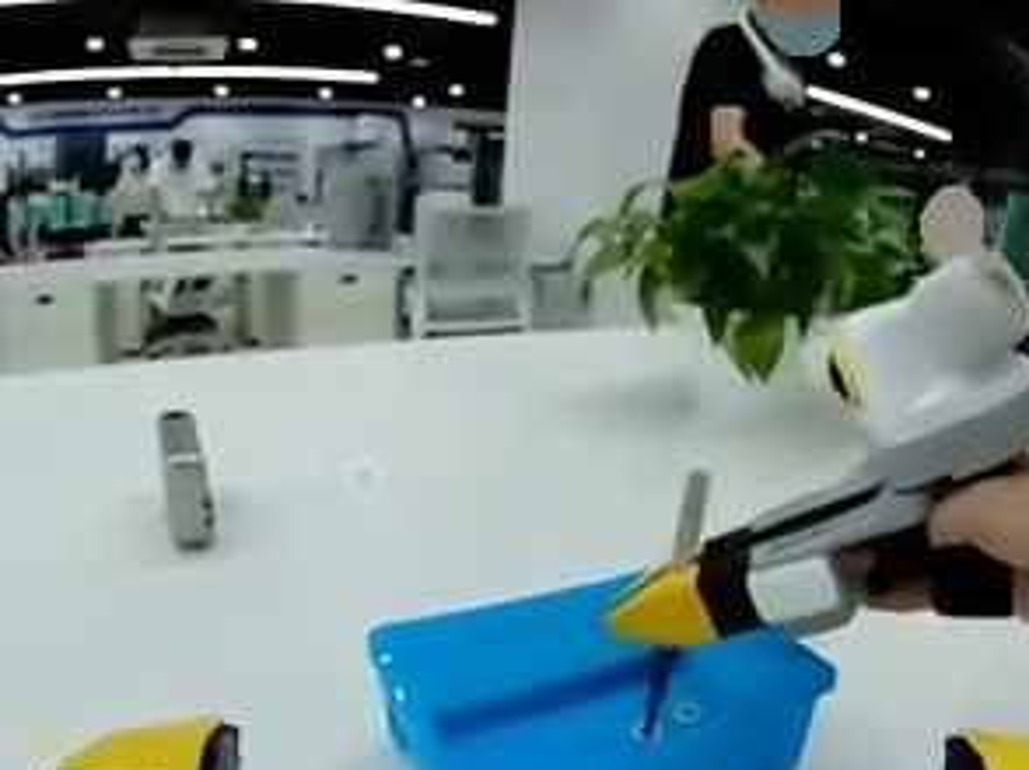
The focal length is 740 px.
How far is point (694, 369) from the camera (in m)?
1.100
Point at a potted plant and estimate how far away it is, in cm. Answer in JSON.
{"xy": [764, 246], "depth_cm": 70.4}
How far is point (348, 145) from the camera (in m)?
5.065
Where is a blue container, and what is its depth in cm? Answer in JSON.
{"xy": [516, 701], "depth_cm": 32.4}
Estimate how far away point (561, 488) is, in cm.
61.2
